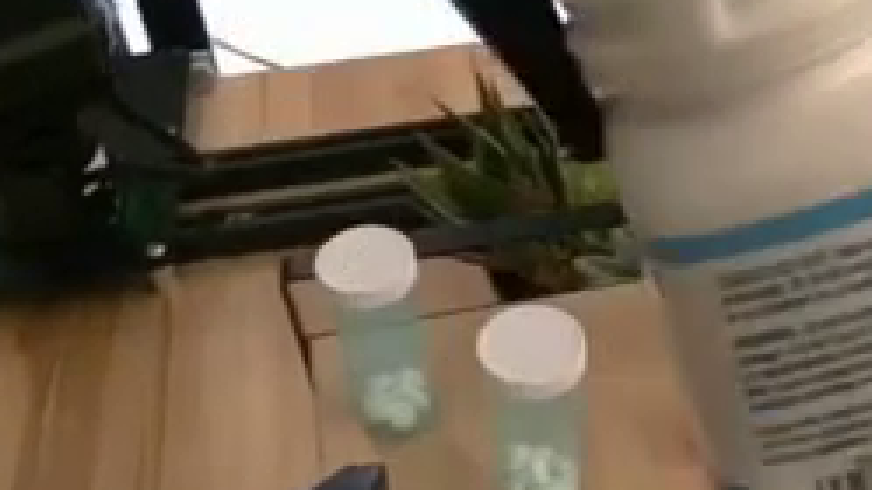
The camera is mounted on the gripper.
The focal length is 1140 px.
A grasp on the cap at (530, 334) requires a jaw opening of about 3 centimeters.
The cap at (530, 334) sits 28 centimeters from the camera.
The blue-banded supplement label at (824, 299) is at a depth of 12 centimeters.
